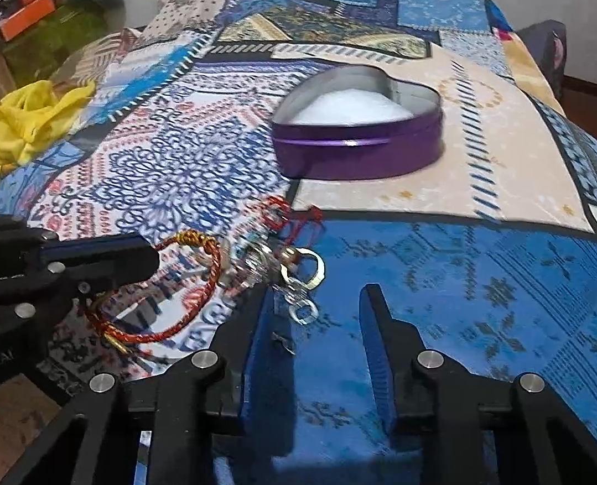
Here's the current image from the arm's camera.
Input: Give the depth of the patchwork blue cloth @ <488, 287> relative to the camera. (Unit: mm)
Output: The patchwork blue cloth @ <488, 287> sits about 121 millimetres away.
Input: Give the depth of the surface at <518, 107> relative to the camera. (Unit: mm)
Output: The surface at <518, 107> sits about 208 millimetres away.
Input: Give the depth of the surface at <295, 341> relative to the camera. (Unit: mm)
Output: The surface at <295, 341> sits about 129 millimetres away.
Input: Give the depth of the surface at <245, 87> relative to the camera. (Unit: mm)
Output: The surface at <245, 87> sits about 282 millimetres away.
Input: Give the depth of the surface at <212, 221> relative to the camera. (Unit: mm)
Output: The surface at <212, 221> sits about 182 millimetres away.
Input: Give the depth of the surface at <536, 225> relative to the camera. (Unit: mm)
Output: The surface at <536, 225> sits about 134 millimetres away.
